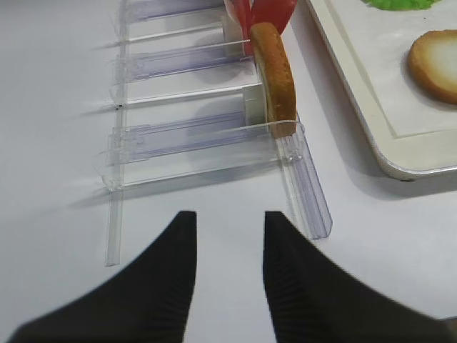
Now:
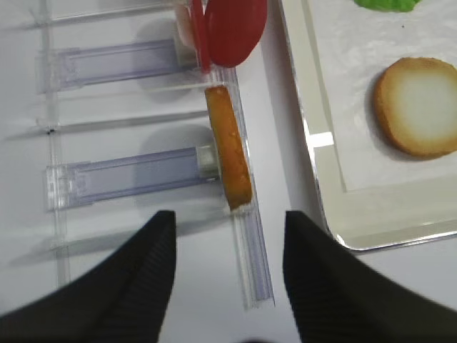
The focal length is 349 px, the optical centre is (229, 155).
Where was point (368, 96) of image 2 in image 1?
[402, 65]
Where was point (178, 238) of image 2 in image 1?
[225, 183]
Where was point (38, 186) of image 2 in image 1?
[103, 146]
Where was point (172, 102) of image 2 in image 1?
[222, 82]
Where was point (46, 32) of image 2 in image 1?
[124, 47]
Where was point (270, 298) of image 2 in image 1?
[328, 236]
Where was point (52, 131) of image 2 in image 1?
[120, 106]
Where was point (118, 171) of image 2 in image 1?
[173, 132]
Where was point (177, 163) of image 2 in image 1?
[226, 125]
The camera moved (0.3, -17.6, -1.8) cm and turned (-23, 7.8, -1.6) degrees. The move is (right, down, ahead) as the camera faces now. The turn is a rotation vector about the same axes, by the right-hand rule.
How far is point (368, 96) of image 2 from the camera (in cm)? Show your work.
Same point in image 1: (402, 65)
Lens distortion: small
With the camera's turn undone = (402, 65) rotated by (23, -7.8, 1.6) degrees = (379, -94)
Parallax in y = -94 - 96 = -190 px
Pixels from centre = -94 - 155 = -249 px
Depth = (focal length · move down - pixels from centre · move ahead) / parallax = (349 · (-17.6) - (-249) · (-1.8)) / (-190) = (-6142.4 - 448.2) / (-190) = -6590.6 / (-190) = 34.7 cm
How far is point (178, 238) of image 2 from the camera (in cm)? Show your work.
Same point in image 1: (225, 183)
Lens distortion: small
With the camera's turn undone = (225, 183) rotated by (23, -7.8, 1.6) degrees = (176, 37)
Parallax in y = 37 - 238 = -201 px
Pixels from centre = 37 - 155 = -118 px
Depth = (focal length · move down - pixels from centre · move ahead) / parallax = (349 · (-17.6) - (-118) · (-1.8)) / (-201) = (-6142.4 - 212.4) / (-201) = -6354.8 / (-201) = 31.6 cm
